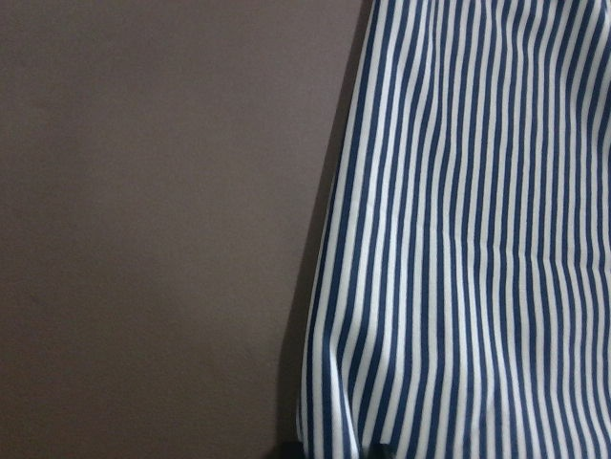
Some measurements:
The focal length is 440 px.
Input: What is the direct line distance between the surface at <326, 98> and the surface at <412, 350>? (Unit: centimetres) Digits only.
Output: 10.4
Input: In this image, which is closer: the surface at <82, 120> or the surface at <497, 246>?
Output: surface at <82, 120>
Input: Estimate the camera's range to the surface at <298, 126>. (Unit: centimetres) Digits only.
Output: 17.6
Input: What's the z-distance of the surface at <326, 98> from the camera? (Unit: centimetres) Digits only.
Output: 18.1
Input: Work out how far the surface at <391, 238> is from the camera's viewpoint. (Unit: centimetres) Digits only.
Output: 17.3
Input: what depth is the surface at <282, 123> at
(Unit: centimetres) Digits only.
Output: 17.5
